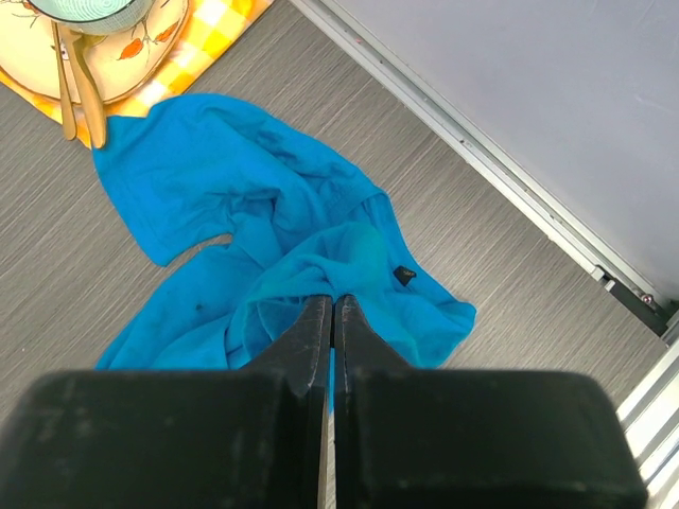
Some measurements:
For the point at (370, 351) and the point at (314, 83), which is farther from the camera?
point at (314, 83)

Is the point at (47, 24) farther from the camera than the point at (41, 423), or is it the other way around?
point at (47, 24)

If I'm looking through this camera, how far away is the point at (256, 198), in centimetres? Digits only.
37.9

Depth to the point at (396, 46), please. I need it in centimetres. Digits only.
41.1

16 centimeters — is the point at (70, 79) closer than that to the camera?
no

